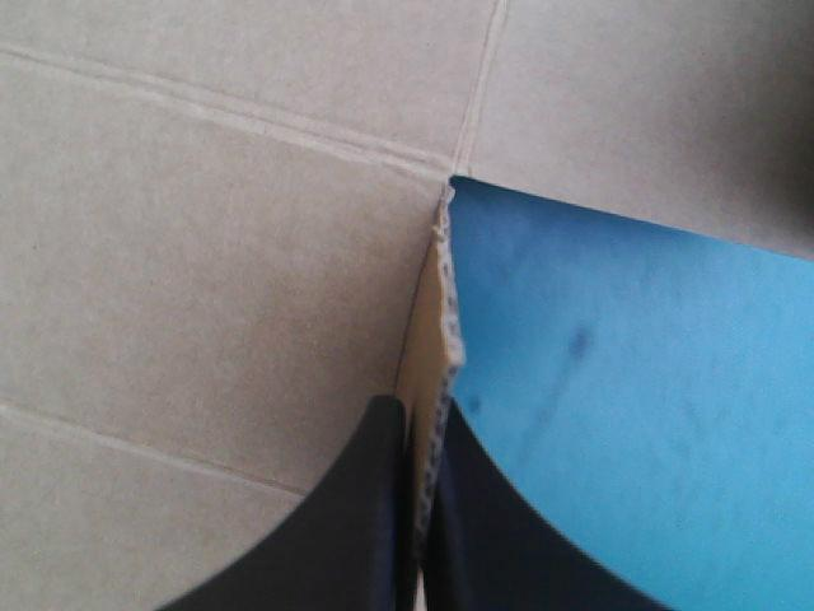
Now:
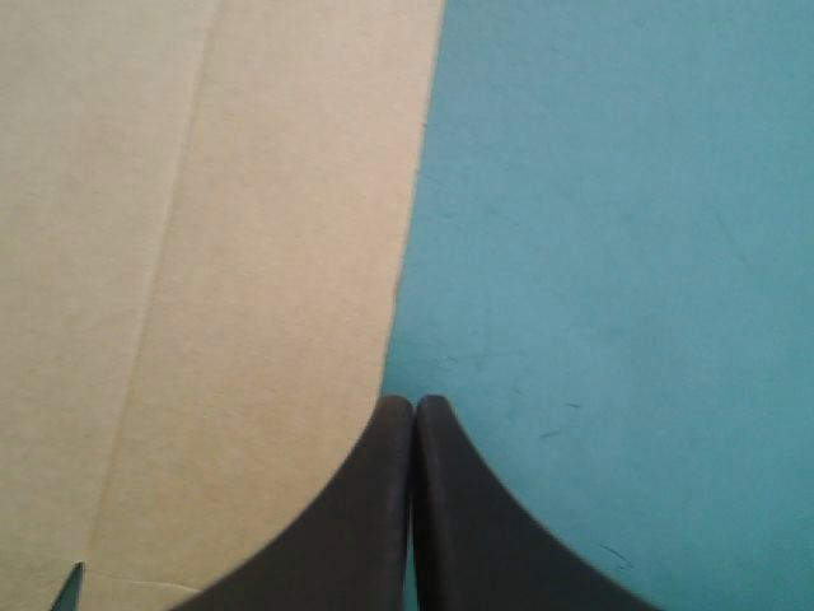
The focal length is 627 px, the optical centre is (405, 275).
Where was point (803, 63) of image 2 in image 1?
out of view
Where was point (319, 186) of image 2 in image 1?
out of view
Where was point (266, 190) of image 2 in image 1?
out of view
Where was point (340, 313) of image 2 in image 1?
out of view
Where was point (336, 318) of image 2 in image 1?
out of view
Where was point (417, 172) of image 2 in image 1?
out of view
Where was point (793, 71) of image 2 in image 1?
out of view
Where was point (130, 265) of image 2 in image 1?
out of view
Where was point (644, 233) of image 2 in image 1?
out of view
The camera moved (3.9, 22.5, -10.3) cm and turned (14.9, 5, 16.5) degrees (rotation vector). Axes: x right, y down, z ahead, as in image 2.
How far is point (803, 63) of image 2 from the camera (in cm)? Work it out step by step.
Match in image 1: out of view, so can't triangulate
Depth ≈ 29.9 cm
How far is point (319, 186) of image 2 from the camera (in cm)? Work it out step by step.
Match in image 1: out of view, so can't triangulate
Depth ≈ 27.1 cm
